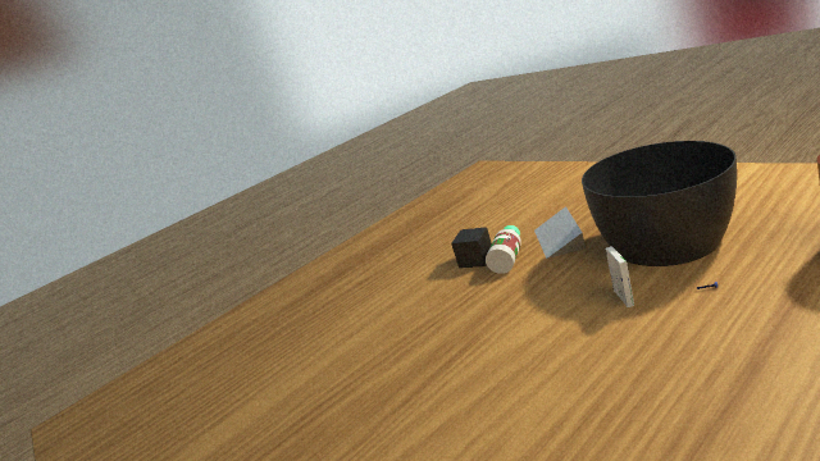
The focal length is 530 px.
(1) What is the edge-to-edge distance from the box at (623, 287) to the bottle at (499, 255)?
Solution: 0.164m.
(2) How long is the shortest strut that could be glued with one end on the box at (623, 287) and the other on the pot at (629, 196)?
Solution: 0.042m.
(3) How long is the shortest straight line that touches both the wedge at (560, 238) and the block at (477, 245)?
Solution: 0.078m.
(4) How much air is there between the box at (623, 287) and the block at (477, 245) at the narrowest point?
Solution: 0.228m.
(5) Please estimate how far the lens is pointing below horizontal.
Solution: 21°.
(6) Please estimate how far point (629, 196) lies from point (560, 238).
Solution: 0.192m.
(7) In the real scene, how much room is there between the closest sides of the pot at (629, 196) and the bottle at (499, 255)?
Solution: 0.127m.
